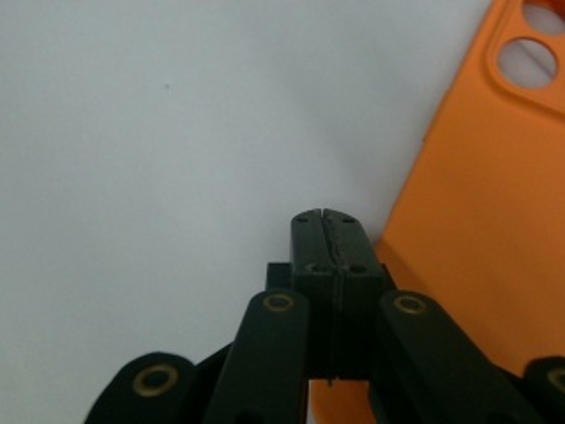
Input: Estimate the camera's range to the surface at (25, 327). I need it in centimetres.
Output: 12.1 cm
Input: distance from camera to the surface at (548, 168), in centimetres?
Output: 10.5 cm
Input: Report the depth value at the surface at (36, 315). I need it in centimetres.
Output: 12.1 cm
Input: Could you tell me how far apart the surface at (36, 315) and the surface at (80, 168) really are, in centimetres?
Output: 4.9 cm
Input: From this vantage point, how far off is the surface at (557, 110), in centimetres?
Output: 10.7 cm
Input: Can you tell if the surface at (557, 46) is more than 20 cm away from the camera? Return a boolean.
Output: False
